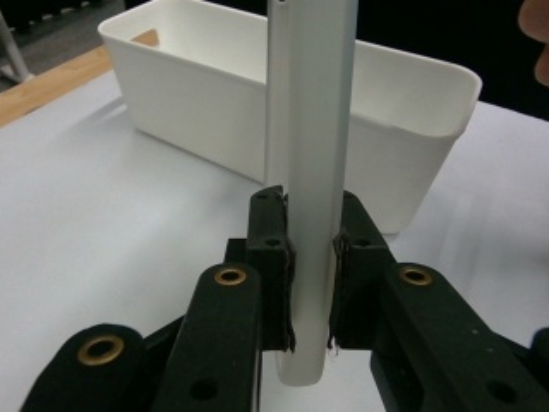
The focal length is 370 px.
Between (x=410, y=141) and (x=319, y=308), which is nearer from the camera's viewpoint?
(x=319, y=308)

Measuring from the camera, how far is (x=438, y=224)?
0.292 metres

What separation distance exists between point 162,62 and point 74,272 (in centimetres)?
15.9

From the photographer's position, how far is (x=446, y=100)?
275mm

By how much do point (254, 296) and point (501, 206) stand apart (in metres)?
0.306

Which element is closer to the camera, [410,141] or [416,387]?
[416,387]

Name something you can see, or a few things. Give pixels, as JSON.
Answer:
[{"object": "case", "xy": [313, 172]}]

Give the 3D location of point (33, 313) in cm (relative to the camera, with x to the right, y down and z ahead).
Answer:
(-14.8, 6.6, 22.4)

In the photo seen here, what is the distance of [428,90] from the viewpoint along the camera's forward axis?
11.08 inches

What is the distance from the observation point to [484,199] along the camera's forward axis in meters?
0.312

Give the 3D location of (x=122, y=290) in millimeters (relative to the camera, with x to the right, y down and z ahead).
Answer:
(-98, 55, 238)

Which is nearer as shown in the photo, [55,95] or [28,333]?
[28,333]

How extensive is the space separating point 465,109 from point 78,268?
0.911 feet

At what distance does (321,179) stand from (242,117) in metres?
0.205

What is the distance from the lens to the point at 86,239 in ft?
0.865

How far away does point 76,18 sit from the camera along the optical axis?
80.26 inches

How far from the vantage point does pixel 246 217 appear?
0.936 ft

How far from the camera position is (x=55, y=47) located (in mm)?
1804
